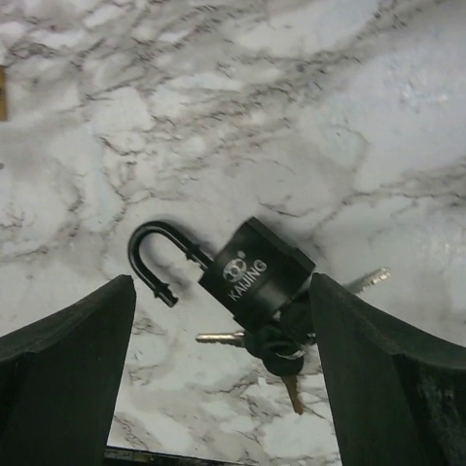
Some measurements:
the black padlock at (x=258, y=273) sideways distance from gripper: Right: 1.8 cm.
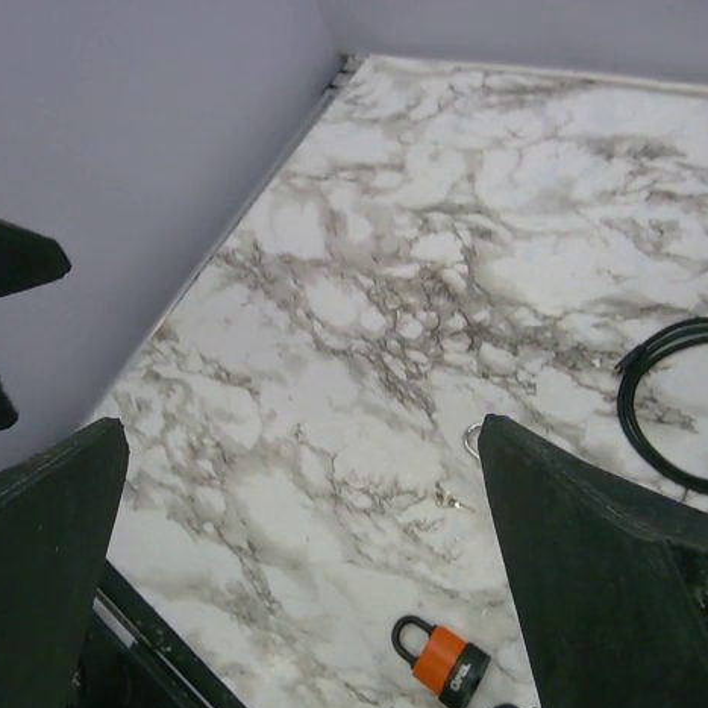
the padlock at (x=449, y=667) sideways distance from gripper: Right: 9.4 cm.
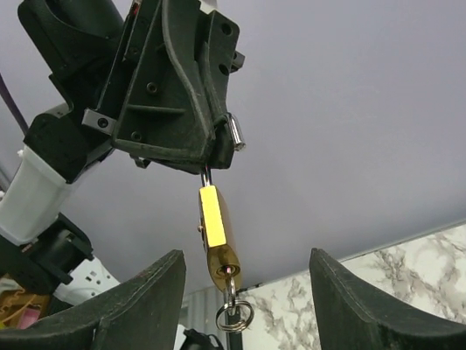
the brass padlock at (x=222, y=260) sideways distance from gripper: Left: 0.9 cm.
